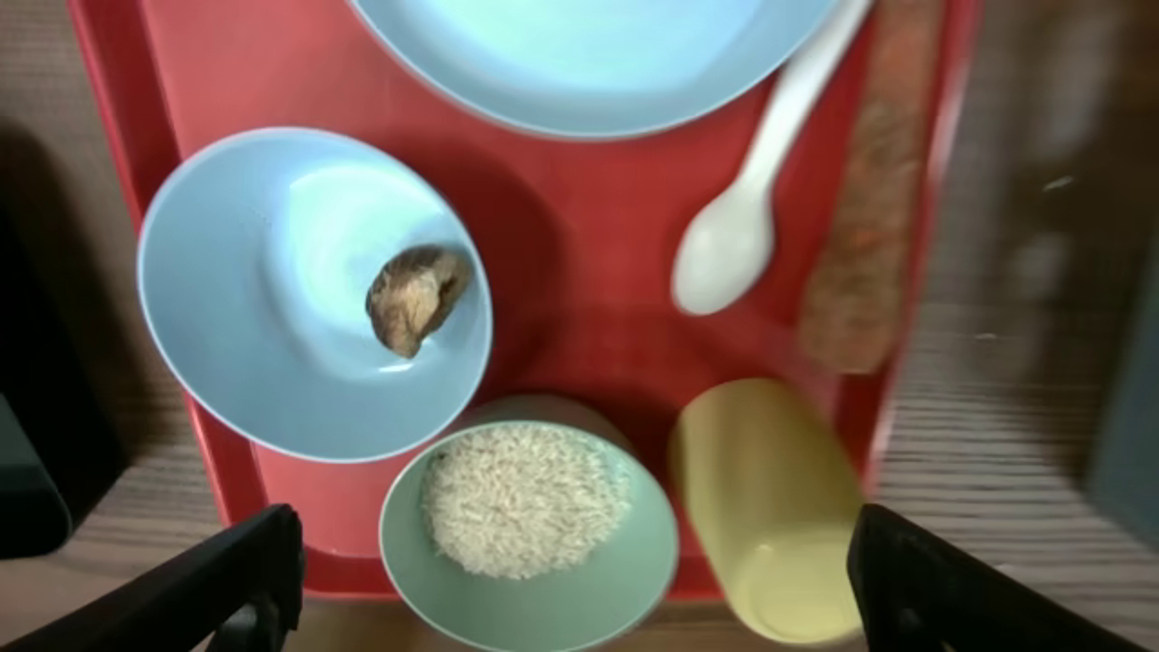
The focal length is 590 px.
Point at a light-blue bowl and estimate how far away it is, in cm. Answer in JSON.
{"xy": [287, 209], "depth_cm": 22.9}
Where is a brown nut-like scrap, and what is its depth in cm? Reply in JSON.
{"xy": [424, 278], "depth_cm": 21.0}
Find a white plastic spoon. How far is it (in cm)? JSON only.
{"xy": [727, 245], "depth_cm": 22.6}
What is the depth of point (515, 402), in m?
0.240
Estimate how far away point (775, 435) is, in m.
0.224
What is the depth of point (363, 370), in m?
0.251
